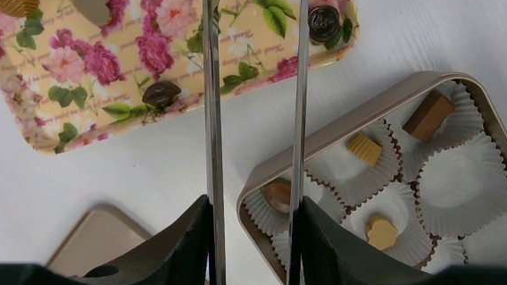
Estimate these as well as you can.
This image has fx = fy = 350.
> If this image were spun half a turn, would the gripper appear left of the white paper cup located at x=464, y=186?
no
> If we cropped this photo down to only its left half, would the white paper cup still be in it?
no
